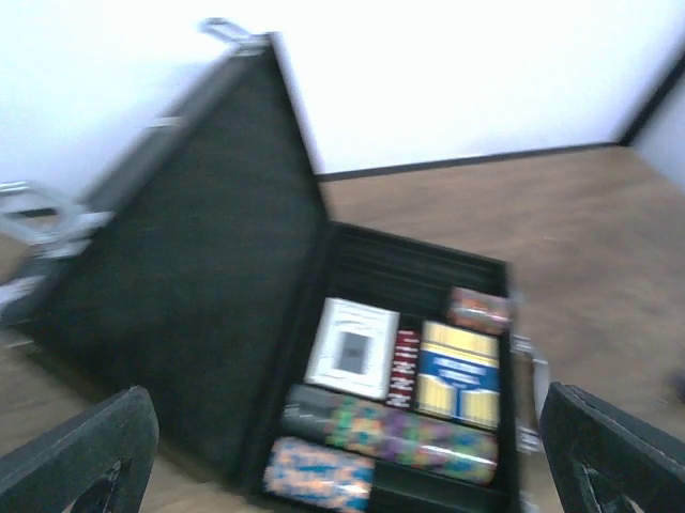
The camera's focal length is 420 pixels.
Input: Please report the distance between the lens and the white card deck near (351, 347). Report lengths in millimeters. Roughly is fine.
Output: 384 mm
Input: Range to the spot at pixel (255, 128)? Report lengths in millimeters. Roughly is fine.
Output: 323 mm
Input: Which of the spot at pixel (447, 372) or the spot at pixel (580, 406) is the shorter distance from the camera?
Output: the spot at pixel (580, 406)
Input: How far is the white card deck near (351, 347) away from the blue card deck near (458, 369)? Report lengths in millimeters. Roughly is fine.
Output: 100 mm
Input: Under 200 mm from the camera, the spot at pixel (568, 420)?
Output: yes
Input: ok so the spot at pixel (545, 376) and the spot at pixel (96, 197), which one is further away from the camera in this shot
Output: the spot at pixel (545, 376)
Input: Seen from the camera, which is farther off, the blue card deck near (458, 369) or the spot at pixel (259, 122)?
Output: the blue card deck near (458, 369)
